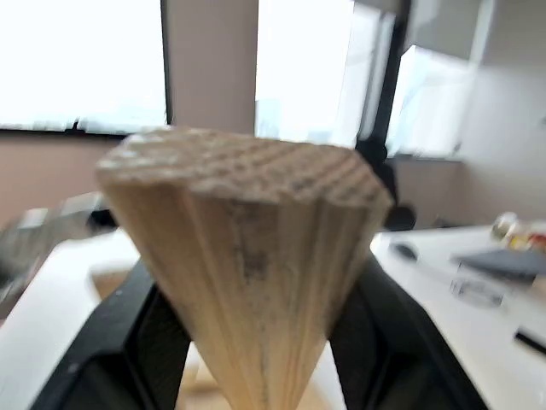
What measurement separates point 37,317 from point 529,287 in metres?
1.172

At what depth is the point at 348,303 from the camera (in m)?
0.069

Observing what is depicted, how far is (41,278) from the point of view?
57.4 cm

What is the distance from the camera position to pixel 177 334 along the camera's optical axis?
7.3 centimetres

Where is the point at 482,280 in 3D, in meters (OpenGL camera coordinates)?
(0.605, -0.169, -0.723)

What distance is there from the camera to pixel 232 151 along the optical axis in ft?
0.204

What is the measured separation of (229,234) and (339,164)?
31 millimetres

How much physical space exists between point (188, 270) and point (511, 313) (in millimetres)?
827

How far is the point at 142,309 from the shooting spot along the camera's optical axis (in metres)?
0.061

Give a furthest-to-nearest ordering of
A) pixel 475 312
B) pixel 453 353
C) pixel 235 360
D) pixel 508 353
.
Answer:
pixel 475 312 > pixel 508 353 > pixel 235 360 > pixel 453 353

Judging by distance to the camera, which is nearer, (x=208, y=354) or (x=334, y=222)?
(x=334, y=222)

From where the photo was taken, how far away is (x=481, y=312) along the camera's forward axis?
0.595 metres

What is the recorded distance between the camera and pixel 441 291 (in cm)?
65.9

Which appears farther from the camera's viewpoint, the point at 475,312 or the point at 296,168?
the point at 475,312

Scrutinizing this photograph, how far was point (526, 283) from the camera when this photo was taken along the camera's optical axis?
0.728m

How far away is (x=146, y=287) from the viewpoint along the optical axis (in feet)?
0.216

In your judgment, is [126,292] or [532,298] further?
[532,298]

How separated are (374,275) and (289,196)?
35mm

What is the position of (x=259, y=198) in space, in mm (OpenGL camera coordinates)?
(-1, 4, -51)

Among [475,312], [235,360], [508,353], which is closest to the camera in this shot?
[235,360]

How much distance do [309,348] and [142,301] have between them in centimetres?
4.7

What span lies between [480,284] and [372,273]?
2.833 ft

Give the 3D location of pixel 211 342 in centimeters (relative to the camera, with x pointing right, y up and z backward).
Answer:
(-1.5, -3.5, -7.3)
